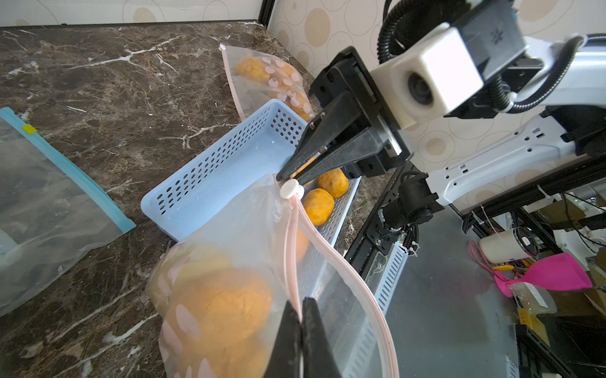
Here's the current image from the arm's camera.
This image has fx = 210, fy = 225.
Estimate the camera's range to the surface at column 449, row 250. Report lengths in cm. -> Approximately 62.2 centimetres
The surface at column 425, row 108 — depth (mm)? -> Approximately 122 millimetres
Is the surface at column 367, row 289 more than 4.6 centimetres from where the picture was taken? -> Yes
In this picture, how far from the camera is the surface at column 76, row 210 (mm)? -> Approximately 286 millimetres
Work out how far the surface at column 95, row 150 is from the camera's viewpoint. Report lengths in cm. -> Approximately 34.4 centimetres
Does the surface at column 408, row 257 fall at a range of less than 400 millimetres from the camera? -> No
